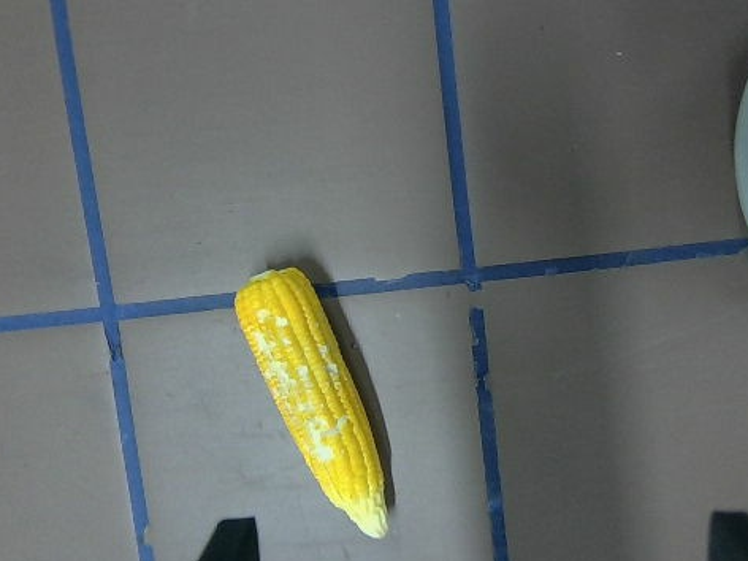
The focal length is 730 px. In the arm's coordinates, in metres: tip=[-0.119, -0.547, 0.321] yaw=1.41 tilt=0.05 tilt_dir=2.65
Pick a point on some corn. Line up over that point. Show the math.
Corn: pixel (284, 322)
Spot straight below the gripper: (435, 322)
Error right in the picture ≈ -0.092 m
Error up in the picture ≈ 0.008 m
Picture right, in the arm's axes = (cos(yaw), sin(yaw)) = (cos(1.41), sin(1.41)) = (0.160, 0.987)
Picture up, in the arm's axes = (-sin(yaw), cos(yaw)) = (-0.987, 0.160)
Move = error right × picture right + error up × picture up = -0.092 × (0.160, 0.987) + 0.008 × (-0.987, 0.160) = (-0.023, -0.090) m
Goal = tip + move = (-0.119, -0.547) + (-0.023, -0.090) = (-0.142, -0.637) m
Length of the move = √((-0.023)² + (-0.090)²) = 0.093 m
Lined up before moving (within 0.02 m)? 0.093 ≥ 0.02, so no
